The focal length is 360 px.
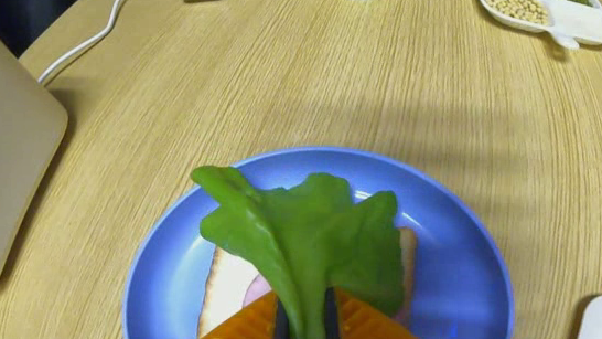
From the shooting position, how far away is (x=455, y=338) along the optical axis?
16.1 centimetres

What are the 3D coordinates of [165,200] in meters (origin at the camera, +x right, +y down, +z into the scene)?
(-0.099, 0.027, 0.252)

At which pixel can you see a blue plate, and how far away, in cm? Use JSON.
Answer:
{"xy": [464, 266], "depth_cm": 17.6}

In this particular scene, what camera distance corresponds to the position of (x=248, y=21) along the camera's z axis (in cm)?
35.8

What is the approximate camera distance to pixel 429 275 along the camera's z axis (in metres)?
0.185

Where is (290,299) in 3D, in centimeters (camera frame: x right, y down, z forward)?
(-0.4, 5.9, 13.6)

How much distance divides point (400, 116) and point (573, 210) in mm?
152

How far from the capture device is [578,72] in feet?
0.826

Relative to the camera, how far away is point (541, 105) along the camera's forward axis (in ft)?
0.794

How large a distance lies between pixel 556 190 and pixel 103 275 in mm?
327

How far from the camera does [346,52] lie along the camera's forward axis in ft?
1.004

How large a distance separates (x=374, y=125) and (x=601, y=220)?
7.48 inches

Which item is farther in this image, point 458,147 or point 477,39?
point 477,39

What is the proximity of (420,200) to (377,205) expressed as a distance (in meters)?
0.028

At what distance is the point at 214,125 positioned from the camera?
0.931ft

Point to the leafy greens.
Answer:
(304, 239)

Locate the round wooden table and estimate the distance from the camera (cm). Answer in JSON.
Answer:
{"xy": [310, 78], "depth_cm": 29.5}

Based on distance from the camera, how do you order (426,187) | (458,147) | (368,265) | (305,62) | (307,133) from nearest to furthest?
(368,265), (426,187), (458,147), (307,133), (305,62)

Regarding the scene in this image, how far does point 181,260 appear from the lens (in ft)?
0.678
